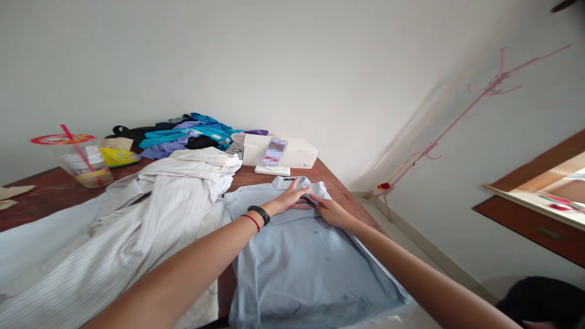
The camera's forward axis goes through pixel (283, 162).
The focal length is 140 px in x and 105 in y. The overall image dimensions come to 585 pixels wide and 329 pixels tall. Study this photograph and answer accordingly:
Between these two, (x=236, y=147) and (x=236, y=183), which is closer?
(x=236, y=183)

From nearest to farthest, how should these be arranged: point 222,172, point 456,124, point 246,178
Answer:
1. point 222,172
2. point 246,178
3. point 456,124

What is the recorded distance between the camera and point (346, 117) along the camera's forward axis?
1113mm

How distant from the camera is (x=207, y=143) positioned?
69.7 centimetres

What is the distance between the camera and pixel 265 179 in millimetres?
565

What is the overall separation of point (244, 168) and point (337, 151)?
992mm

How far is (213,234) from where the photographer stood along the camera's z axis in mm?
261

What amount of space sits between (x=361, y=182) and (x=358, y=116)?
95.8cm

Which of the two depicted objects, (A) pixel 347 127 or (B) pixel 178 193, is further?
(A) pixel 347 127

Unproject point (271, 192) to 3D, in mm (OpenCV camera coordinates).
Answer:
(-40, 139, 487)

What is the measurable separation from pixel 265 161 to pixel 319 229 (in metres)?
0.35

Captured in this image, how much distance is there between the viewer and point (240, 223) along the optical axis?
11.58 inches

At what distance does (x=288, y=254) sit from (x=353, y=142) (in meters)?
1.26

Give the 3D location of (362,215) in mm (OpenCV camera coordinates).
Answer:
(256, 229, 458)

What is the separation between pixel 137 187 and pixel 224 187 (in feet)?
0.64

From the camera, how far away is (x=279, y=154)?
1.982 ft

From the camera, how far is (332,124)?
3.746ft

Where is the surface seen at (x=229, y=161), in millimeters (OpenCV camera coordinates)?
(-181, -5, 475)

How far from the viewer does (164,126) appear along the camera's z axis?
2.373ft

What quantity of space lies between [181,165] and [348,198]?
58.0cm

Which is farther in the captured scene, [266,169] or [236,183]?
[266,169]

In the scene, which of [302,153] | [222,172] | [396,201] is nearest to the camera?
[222,172]

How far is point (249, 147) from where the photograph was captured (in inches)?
22.58
